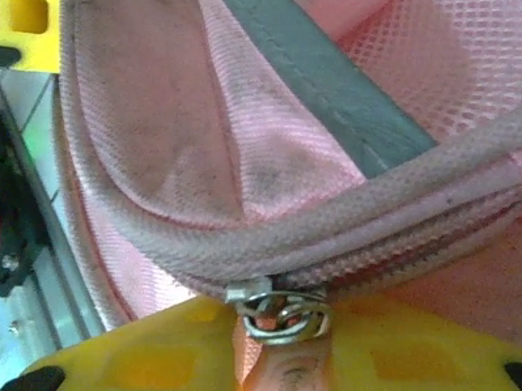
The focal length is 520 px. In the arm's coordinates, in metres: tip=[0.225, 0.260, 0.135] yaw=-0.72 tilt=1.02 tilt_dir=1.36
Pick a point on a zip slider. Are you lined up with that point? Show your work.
Zip slider: at (289, 322)
Going straight down, the gripper lands at: (499, 314)
Gap right in the image ~ 0.015 m, after correcting for the viewing angle (in raw pixels, the point is left of the landing spot)
Gap up in the image ~ -0.002 m
Image right, in the arm's axes = (cos(yaw), sin(yaw)) = (cos(-0.72), sin(-0.72)) = (0.752, -0.659)
Image up, in the arm's axes = (-sin(yaw), cos(yaw)) = (0.659, 0.752)
Move = gap right * image right + gap up * image up = 0.015 * (0.752, -0.659) + (-0.002) * (0.659, 0.752) = (0.010, -0.011) m
Goal = tip + move = (0.225, 0.260) + (0.010, -0.011) = (0.235, 0.249) m
Distance to move = sqrt(0.010**2 + (-0.011)**2) = 0.015 m
Lined up (within 0.02 m)? 0.015 < 0.02, so yes
